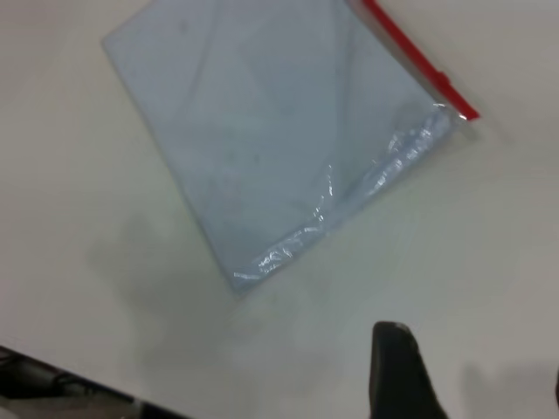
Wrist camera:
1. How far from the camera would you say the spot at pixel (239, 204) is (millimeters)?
455 mm
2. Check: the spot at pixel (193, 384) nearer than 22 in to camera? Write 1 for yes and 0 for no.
1
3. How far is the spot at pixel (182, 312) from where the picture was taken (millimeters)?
447 mm
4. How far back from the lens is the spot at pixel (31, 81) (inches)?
22.9 in
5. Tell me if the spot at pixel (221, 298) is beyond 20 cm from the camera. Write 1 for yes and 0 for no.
1
